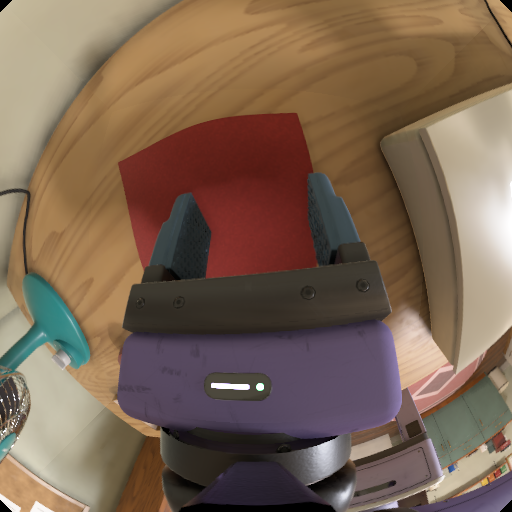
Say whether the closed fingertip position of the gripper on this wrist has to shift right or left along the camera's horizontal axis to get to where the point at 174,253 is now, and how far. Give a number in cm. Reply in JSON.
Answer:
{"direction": "left", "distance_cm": 3.6}

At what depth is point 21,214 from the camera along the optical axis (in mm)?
194

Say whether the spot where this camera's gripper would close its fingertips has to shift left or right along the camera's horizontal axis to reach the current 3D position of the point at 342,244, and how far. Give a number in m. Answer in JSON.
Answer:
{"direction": "right", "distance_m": 0.034}

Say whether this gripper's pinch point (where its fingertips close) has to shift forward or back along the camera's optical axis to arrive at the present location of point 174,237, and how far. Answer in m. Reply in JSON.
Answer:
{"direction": "back", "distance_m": 0.030}

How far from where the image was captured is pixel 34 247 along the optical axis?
212 millimetres

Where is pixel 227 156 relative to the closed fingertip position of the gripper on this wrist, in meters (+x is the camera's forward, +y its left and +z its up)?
(0.026, 0.021, 0.047)

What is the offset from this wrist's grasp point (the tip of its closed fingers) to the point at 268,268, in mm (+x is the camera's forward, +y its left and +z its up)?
(58, -12, -42)

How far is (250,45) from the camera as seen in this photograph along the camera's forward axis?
116 millimetres

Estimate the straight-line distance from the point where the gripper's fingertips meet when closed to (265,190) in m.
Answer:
0.041

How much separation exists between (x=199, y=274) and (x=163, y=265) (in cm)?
3.1

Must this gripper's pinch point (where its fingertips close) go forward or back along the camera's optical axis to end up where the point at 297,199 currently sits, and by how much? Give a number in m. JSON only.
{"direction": "forward", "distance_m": 0.034}

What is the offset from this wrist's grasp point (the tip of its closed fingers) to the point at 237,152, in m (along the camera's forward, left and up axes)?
(0.024, 0.013, 0.050)

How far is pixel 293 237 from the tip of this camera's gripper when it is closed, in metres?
0.058

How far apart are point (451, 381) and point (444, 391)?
19.6 centimetres

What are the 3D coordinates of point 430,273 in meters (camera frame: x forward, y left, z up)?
(0.152, -0.163, -0.016)

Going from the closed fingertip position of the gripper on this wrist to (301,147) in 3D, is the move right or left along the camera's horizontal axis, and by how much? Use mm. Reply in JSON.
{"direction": "right", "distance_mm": 36}

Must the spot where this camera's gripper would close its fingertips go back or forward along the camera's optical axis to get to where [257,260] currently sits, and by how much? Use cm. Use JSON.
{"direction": "forward", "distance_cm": 5.6}

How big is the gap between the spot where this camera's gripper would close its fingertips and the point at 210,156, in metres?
0.066

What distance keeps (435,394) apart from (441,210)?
2757mm

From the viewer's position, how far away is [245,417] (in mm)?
45
